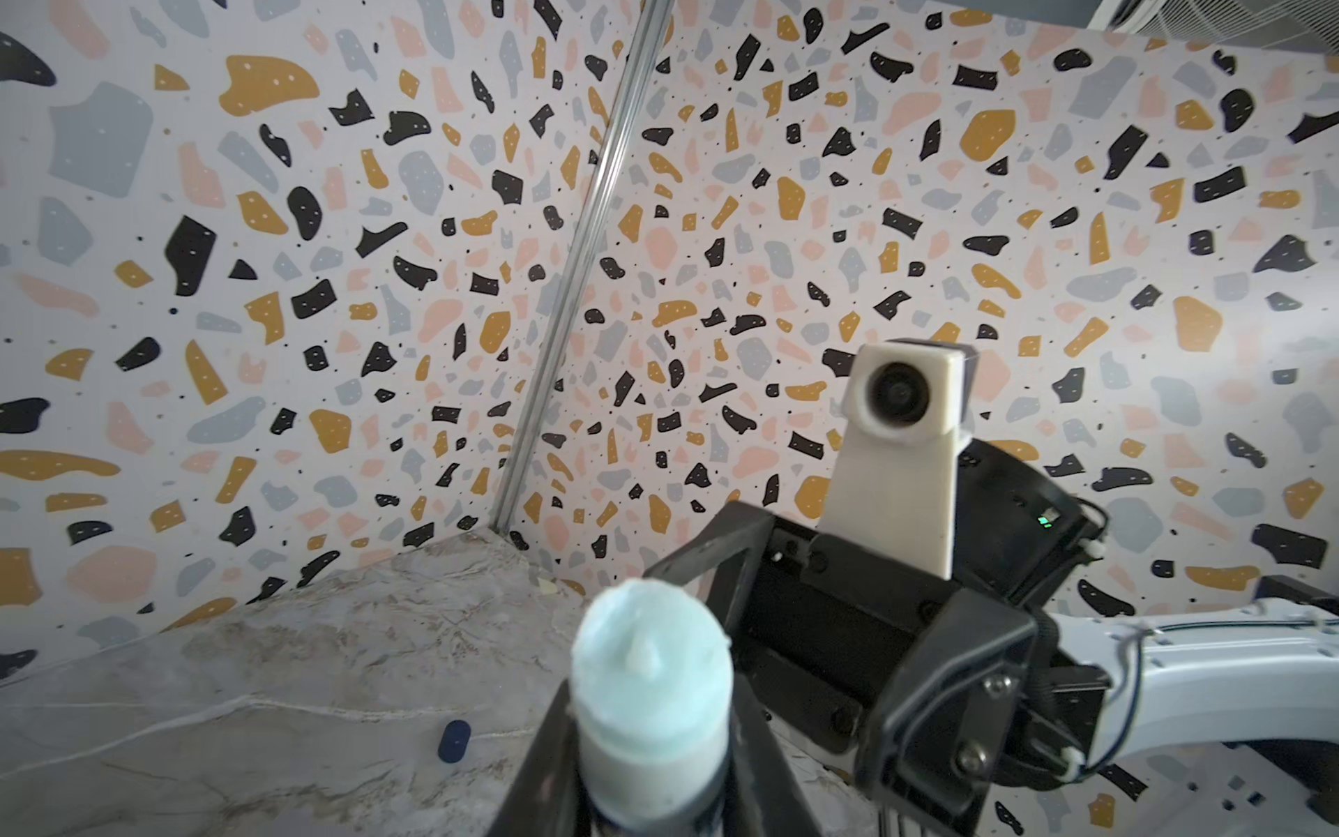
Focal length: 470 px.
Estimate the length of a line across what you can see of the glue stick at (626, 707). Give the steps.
Actual span ≈ 2.3 cm
Endpoints: (569, 707), (731, 707)
Span in pixels = 731 - 569 = 162 px
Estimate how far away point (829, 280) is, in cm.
67.8
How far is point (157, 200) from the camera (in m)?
0.36
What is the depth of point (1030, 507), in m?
0.21
